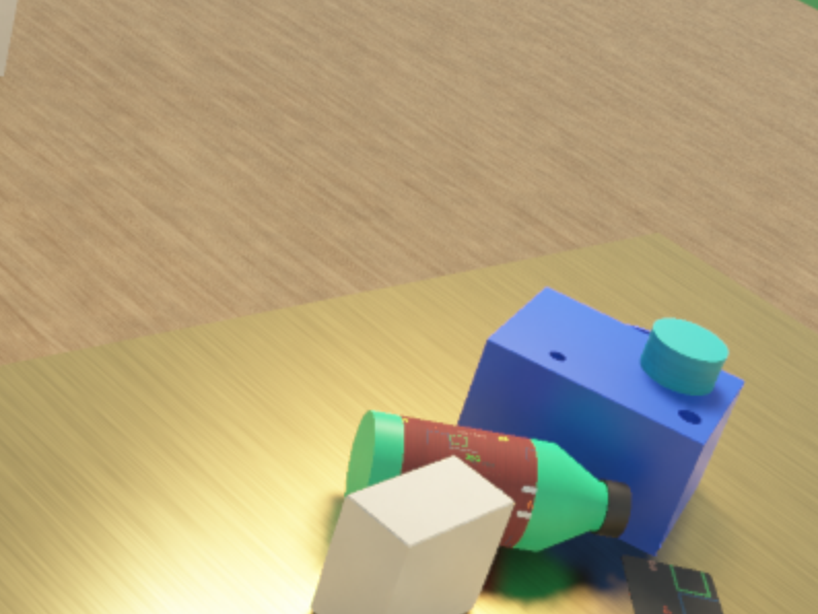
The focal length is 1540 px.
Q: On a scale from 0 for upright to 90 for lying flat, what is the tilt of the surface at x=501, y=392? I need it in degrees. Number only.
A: 0
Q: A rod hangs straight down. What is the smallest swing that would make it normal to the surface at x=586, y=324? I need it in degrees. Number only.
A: 0
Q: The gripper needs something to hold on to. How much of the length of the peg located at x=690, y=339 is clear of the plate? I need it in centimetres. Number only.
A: 2.3
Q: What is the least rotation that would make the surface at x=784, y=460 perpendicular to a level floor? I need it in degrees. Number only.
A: 90
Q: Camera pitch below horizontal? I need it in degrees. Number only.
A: 26
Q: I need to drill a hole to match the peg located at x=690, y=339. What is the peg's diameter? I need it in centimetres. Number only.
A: 4.6
